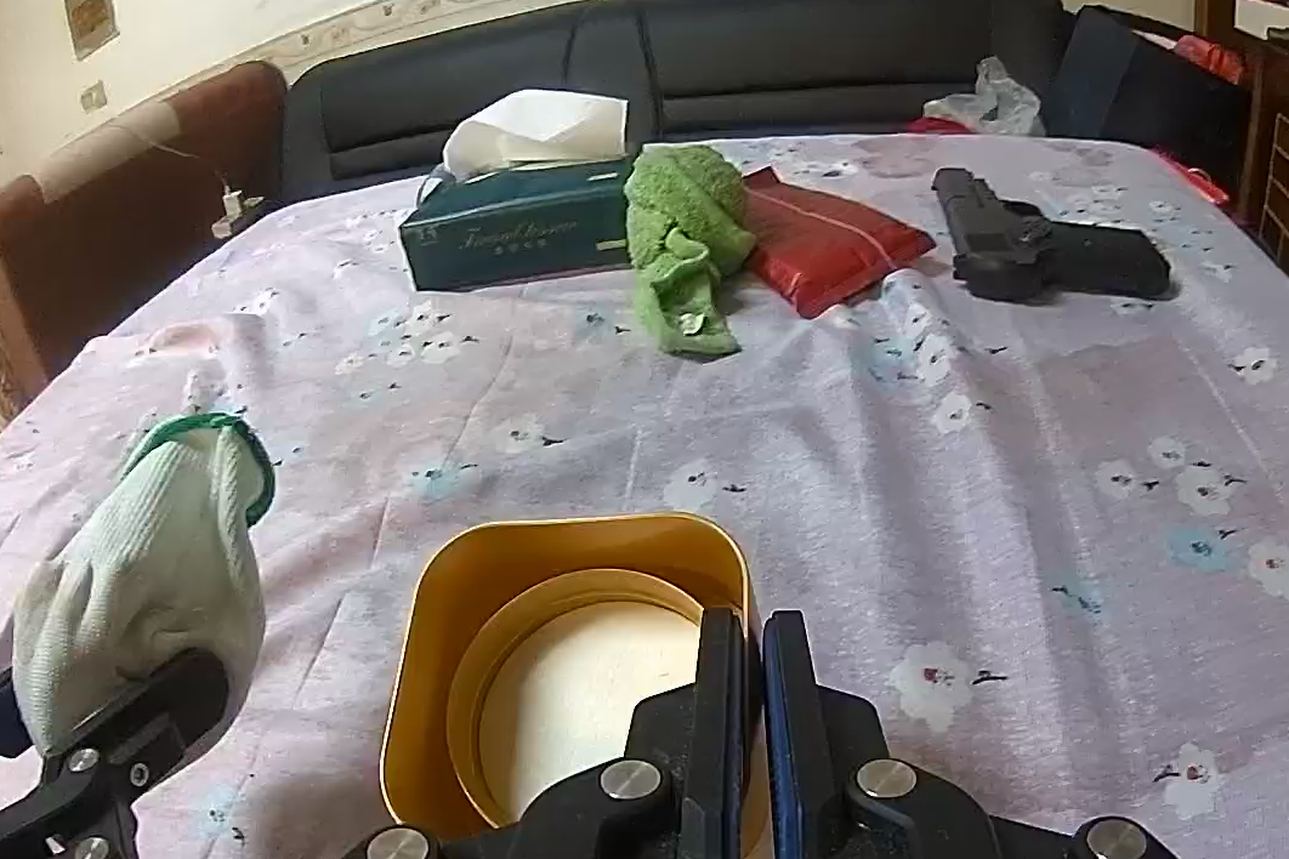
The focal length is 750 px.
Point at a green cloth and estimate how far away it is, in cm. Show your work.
Pixel: (687, 198)
Edges: (629, 253), (752, 249)
Span in pixels = √((752 - 629)² + (253 - 249)²) = 123 px
Real span ≈ 6.2 cm
Depth = focal length · real span / span in pixels = 750 · 6.2 / 123 = 37.8 cm
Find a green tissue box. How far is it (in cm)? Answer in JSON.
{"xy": [511, 225], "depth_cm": 39.2}
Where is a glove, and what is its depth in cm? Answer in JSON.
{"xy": [160, 570], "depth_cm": 12.3}
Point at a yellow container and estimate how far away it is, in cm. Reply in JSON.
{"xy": [492, 586], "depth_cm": 13.6}
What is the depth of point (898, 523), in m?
0.229
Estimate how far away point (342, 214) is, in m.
0.586
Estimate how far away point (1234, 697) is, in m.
0.162
